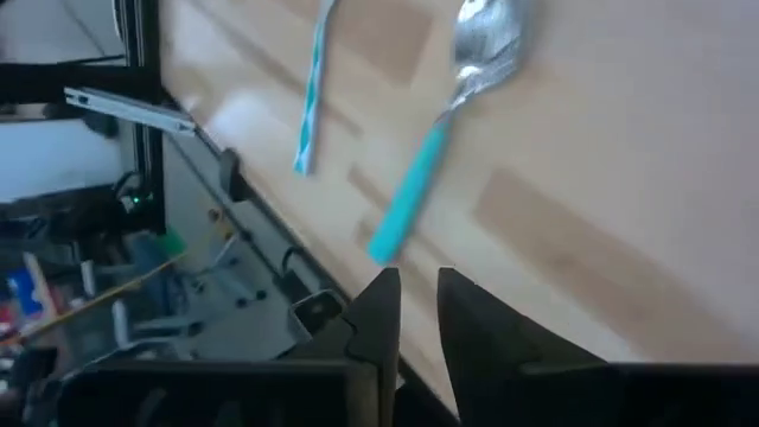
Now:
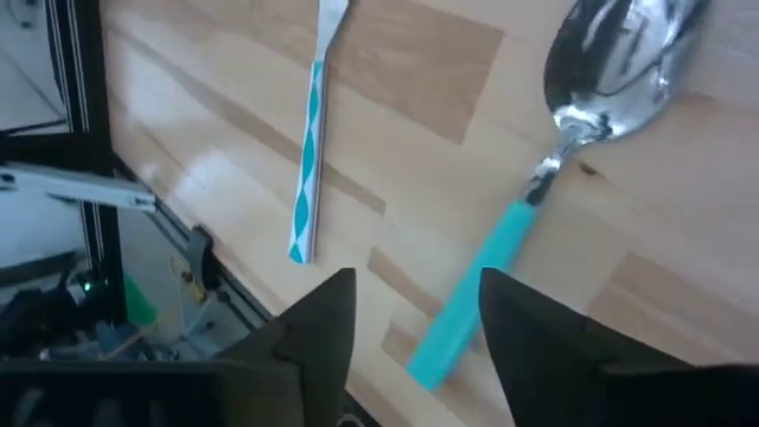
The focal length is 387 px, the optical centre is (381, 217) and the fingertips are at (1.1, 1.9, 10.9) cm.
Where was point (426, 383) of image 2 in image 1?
[379, 262]
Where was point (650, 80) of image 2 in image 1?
[505, 56]
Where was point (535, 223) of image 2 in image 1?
[446, 145]
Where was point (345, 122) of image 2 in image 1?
[338, 69]
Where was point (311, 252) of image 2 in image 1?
[310, 165]
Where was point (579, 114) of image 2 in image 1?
[471, 73]
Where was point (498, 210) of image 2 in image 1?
[425, 135]
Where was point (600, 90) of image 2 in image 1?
[482, 59]
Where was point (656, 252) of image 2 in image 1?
[513, 166]
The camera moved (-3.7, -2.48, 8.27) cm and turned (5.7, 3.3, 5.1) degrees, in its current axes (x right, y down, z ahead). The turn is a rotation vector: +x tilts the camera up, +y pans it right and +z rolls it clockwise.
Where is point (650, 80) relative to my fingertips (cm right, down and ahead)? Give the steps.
Same point in image 1: (505, 56)
Lens distortion: small
Without the rotation = (505, 56) rotated by (-5.7, -3.3, -5.1) degrees = (465, 93)
Parallax in x = 465 - 650 = -185 px
Pixels from centre = 465 - 381 = 84 px
Depth = (focal length * move right - pixels from centre * move ahead) / parallax = (387 * (-3.7) - 84 * 8.27) / (-185) = (-1431.9 - 694.68) / (-185) = -2126.58 / (-185) = 11.5 cm
Right of the camera = (x - centre x) * depth / focal length = (650 - 381) * 11.5 / 387 = 8.0 cm
Down from the camera = (y - centre y) * depth / focal length = (80 - 217) * 11.5 / 387 = -4.1 cm
Offset = (right, down, depth) - fingertips = (8.0, -4.1, 11.5) - (1.1, 1.9, 10.9) = (6.9, -6.0, 0.6) cm
Between the fingers? no
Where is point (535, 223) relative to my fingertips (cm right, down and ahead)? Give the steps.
Same point in image 1: (446, 145)
Lens distortion: small
Without the rotation = (446, 145) rotated by (-5.7, -3.3, -5.1) degrees = (418, 180)
Parallax in x = 418 - 535 = -117 px
Pixels from centre = 418 - 381 = 37 px
Depth = (focal length * move right - pixels from centre * move ahead) / parallax = (387 * (-3.7) - 37 * 8.27) / (-117) = (-1431.9 - 305.99) / (-117) = -1737.89 / (-117) = 14.9 cm
Right of the camera = (x - centre x) * depth / focal length = (535 - 381) * 14.9 / 387 = 5.9 cm
Down from the camera = (y - centre y) * depth / focal length = (223 - 217) * 14.9 / 387 = 0.2 cm
Offset = (right, down, depth) - fingertips = (5.9, 0.2, 14.9) - (1.1, 1.9, 10.9) = (4.8, -1.7, 4.0) cm
Between the fingers? no
